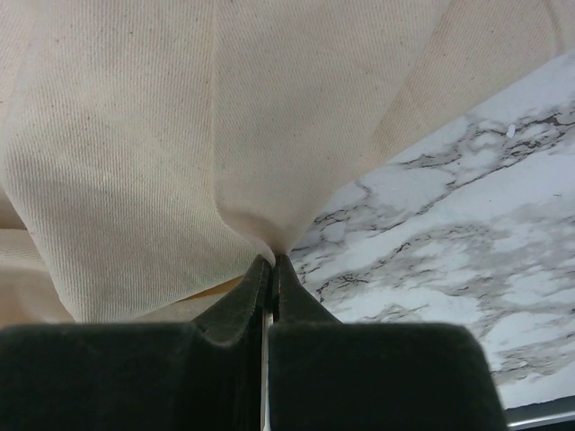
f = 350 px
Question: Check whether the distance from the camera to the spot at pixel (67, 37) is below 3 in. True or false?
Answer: False

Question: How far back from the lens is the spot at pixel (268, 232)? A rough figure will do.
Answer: 14 cm or so.

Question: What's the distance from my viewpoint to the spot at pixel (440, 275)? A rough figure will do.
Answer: The spot at pixel (440, 275) sits about 16 cm away.

